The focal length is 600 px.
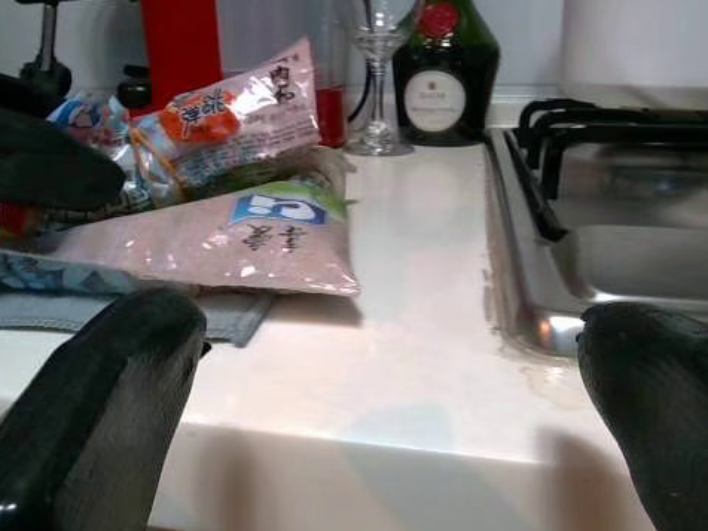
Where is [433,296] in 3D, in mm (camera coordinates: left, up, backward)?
(-27, -11, -210)

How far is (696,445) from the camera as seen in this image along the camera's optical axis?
0.241 feet

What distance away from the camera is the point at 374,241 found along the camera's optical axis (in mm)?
269

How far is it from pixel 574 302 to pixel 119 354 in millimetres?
137

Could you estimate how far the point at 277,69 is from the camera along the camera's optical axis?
22.5cm

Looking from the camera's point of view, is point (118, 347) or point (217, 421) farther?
point (217, 421)

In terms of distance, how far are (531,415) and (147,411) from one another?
3.80 inches

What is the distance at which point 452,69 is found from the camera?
51.9cm

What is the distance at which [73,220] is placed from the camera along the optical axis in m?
0.21

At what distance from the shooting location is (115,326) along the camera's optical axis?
0.255 ft

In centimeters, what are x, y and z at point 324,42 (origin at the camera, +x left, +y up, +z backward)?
(2.4, 18.3, -48.9)

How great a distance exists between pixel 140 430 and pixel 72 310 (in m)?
0.13

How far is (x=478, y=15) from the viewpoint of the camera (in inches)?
20.90

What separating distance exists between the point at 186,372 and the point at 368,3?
0.48 metres

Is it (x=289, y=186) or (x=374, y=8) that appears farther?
(x=374, y=8)

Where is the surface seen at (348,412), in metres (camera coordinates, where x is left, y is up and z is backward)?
(0.002, -0.036, -0.146)

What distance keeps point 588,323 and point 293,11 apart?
1.367 feet

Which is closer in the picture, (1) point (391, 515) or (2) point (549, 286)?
(1) point (391, 515)

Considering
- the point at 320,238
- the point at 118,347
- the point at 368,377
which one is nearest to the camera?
the point at 118,347

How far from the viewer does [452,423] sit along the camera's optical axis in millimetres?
142

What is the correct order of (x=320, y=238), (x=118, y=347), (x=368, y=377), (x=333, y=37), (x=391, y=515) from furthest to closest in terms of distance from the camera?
(x=333, y=37), (x=320, y=238), (x=368, y=377), (x=391, y=515), (x=118, y=347)

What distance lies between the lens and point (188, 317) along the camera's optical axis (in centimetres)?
9.5

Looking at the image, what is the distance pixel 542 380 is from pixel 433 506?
47mm
